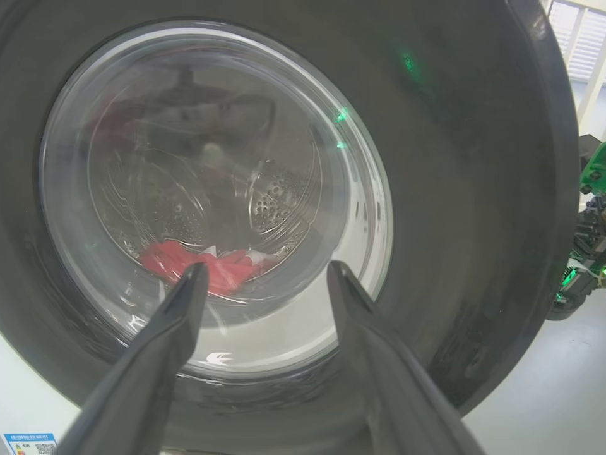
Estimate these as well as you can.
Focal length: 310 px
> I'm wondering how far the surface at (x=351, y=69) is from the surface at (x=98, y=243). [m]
It's about 0.324 m.
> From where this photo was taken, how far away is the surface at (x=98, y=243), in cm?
The depth is 33.0 cm.
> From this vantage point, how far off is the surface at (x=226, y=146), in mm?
Close to 360 mm.
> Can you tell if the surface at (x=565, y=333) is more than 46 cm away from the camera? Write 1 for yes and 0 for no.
1
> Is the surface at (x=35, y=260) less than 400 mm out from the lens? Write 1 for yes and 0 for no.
1
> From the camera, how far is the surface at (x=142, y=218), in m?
About 0.380 m.
